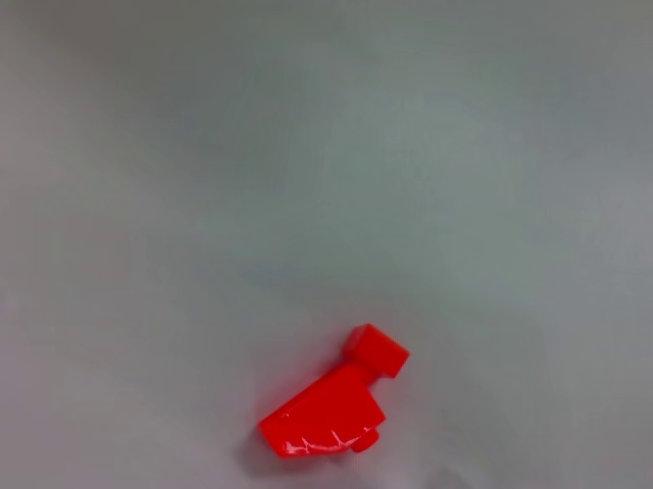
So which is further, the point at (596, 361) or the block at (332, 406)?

The point at (596, 361) lies farther out.

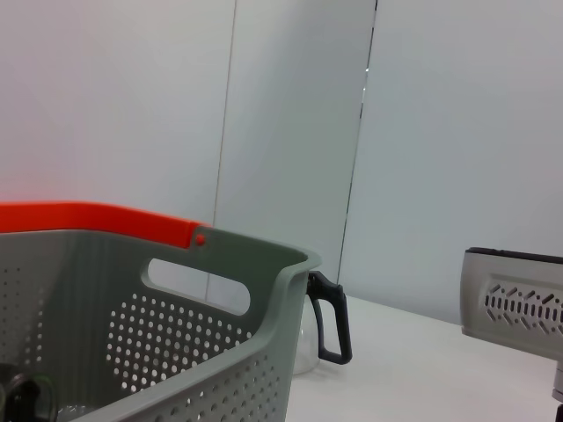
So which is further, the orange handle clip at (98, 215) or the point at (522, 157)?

The point at (522, 157) lies farther out.

